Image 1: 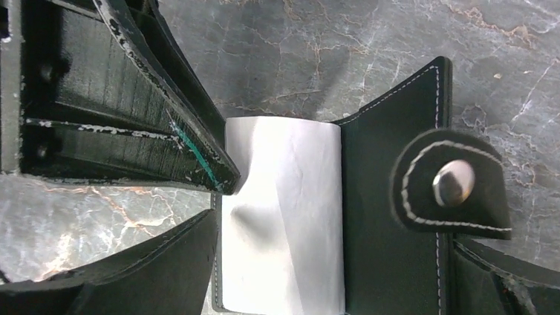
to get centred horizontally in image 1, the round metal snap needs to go left.
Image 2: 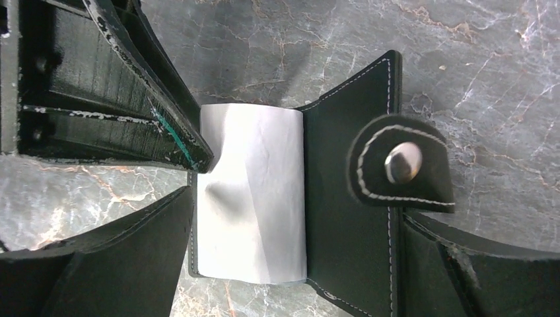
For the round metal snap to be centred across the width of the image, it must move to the left.
